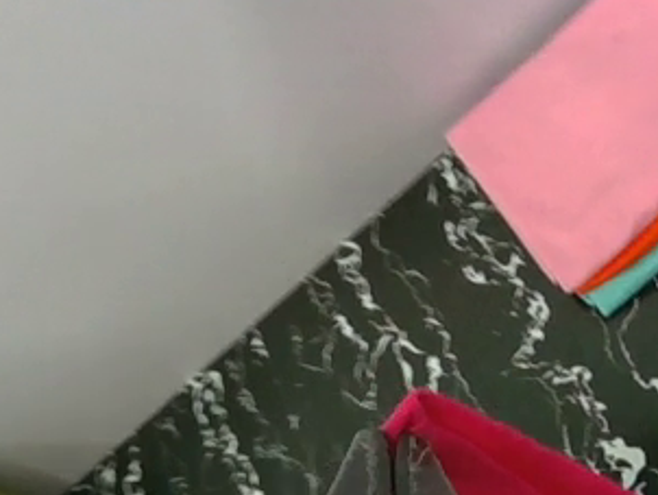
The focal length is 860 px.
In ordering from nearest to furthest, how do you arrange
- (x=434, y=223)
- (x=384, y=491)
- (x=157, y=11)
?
(x=384, y=491) < (x=157, y=11) < (x=434, y=223)

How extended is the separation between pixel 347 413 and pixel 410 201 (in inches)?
8.47

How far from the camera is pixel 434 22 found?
28.96 inches

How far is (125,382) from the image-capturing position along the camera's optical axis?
0.901m

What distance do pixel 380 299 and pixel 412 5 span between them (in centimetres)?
26.5

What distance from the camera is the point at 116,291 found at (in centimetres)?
81.1

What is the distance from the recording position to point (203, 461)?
0.874 meters

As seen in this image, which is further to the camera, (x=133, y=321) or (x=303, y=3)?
(x=133, y=321)

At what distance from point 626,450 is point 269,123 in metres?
0.395

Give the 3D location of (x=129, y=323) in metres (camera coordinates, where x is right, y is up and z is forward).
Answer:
(-0.192, -0.076, 0.846)

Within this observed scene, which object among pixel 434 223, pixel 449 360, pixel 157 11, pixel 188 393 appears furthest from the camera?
pixel 188 393

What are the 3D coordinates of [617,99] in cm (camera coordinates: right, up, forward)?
(23.2, 11.8, 68.2)

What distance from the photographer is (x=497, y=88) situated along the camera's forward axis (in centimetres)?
77.3

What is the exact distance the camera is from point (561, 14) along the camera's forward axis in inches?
30.55

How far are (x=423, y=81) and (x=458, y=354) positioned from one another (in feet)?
0.800

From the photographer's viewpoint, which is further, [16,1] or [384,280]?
[384,280]

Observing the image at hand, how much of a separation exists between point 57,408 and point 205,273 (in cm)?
22.1

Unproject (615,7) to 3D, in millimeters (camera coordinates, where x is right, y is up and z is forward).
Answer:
(240, 200, 720)

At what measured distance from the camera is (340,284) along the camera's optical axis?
85.3cm

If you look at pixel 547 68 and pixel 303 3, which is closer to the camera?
pixel 303 3

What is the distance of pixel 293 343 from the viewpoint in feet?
2.830

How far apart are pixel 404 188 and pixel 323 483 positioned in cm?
29.6

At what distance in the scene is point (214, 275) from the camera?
33.21 inches
